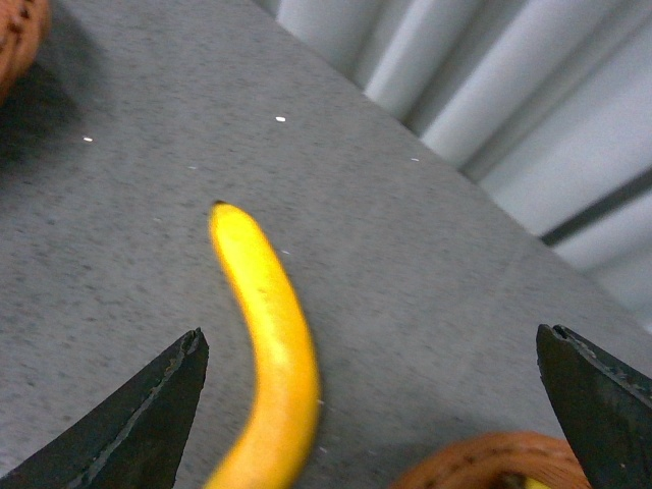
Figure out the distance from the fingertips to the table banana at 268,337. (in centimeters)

About 13.9 centimeters from the table banana at 268,337.

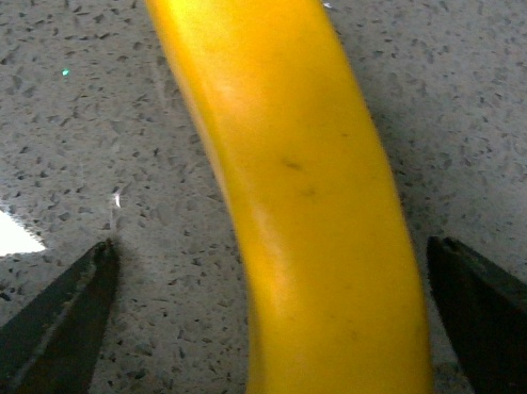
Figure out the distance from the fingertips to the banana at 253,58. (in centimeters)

About 4.6 centimeters from the banana at 253,58.

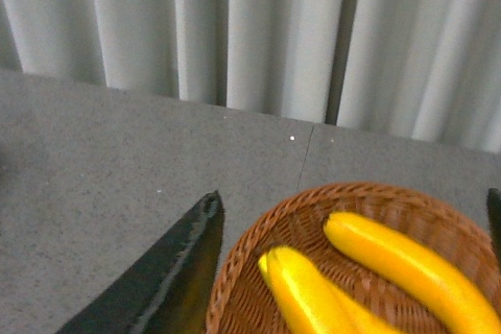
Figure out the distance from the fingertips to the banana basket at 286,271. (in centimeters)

About 22.6 centimeters from the banana basket at 286,271.

